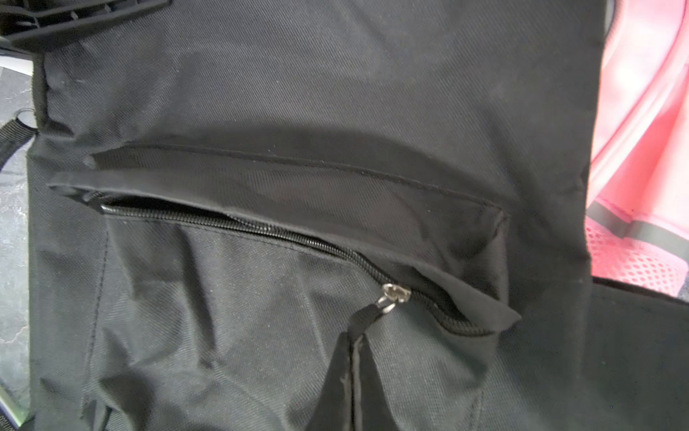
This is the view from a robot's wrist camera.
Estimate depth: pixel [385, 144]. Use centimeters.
approximately 11.7cm
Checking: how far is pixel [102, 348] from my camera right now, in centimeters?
approximately 13.7cm
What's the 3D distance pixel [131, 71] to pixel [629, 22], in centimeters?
approximately 24.7cm
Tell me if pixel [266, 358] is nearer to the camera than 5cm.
no
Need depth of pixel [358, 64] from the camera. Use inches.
approximately 4.6in
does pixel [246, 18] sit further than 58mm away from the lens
yes
